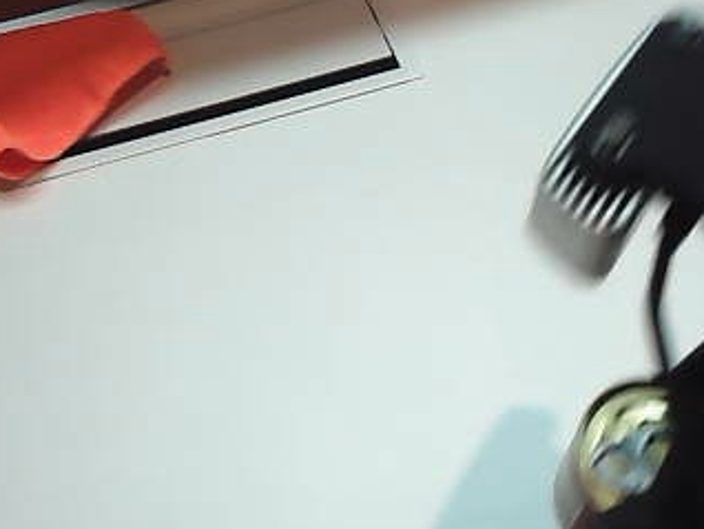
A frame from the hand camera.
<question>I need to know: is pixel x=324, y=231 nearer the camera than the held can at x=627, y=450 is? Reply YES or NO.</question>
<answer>NO.</answer>
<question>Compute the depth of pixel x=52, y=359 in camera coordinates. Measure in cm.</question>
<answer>That's 53.6 centimetres.</answer>
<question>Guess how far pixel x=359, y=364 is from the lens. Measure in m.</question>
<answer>Roughly 0.508 metres from the viewpoint.</answer>
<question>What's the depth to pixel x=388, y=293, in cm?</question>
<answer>I'd say 53.6 centimetres.</answer>
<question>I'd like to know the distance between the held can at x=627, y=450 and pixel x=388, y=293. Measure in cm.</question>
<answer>Best guess: 24.9 centimetres.</answer>
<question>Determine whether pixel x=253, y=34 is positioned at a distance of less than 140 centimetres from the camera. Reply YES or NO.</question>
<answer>YES.</answer>
